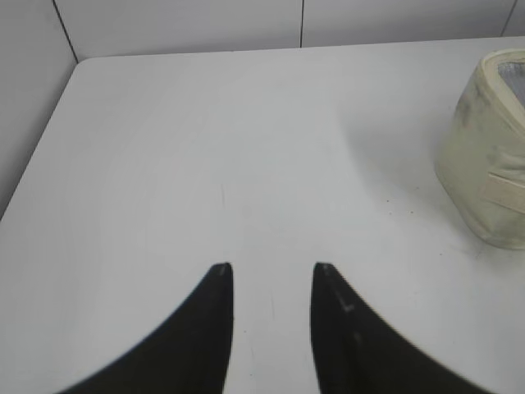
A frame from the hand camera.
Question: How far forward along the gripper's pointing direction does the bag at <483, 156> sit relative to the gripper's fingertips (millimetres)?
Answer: 260

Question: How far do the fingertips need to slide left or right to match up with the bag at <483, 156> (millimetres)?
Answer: 199 to the right

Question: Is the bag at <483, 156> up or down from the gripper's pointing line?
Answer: down

